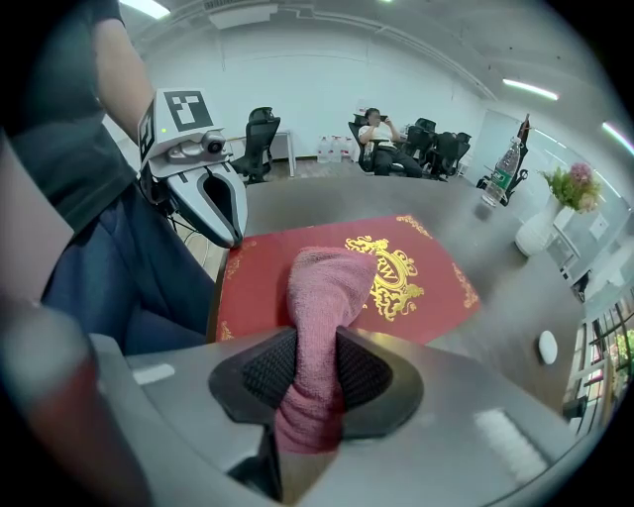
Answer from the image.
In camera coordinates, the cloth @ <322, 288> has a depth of 91 mm.
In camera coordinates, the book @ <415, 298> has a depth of 126 mm.
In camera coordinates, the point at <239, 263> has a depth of 153 mm.
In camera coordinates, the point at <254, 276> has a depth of 144 mm.
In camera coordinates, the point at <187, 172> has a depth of 124 mm.
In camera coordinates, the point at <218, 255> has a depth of 1212 mm.
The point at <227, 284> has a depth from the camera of 135 mm.
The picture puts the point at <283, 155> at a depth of 2456 mm.
